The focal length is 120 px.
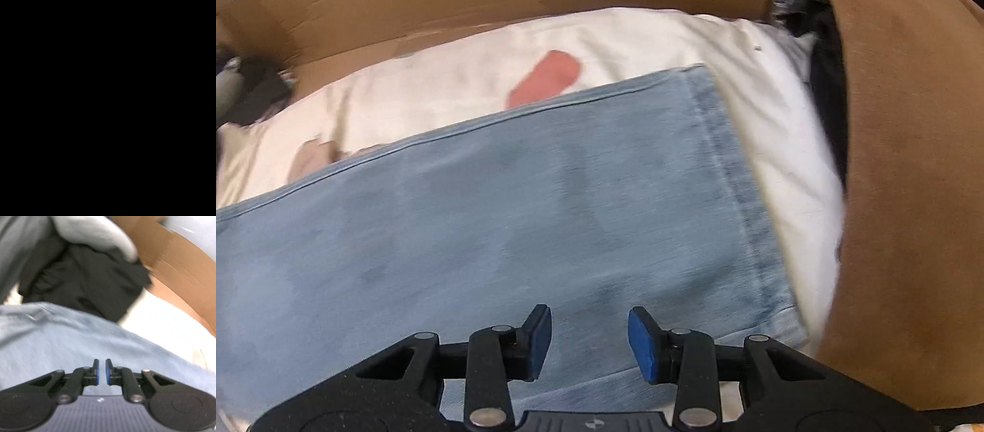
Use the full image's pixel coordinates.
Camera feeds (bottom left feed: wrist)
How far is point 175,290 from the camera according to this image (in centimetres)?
44.8

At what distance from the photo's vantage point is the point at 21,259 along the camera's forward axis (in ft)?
0.63

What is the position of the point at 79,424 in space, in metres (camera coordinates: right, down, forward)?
(-0.011, 0.042, 0.038)

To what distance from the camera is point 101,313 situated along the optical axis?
220mm

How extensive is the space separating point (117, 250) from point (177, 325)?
0.790 ft

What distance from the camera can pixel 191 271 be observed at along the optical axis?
359mm

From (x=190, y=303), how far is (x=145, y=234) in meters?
0.33

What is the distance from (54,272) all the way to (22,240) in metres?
0.12

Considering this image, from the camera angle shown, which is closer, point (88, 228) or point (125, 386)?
point (125, 386)

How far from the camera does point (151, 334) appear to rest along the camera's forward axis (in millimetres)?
257

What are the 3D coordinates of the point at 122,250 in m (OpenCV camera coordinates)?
(0.033, -0.158, 0.229)

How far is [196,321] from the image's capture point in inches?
13.15

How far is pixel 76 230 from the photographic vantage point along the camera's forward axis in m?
0.19

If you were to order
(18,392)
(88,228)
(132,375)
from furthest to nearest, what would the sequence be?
(88,228)
(132,375)
(18,392)

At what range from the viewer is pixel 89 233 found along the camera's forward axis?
19.1 cm

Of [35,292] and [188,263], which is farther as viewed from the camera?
[188,263]

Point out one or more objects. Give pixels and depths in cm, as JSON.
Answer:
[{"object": "black garment", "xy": [85, 282], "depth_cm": 21.2}]

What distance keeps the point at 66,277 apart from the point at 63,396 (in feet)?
0.69
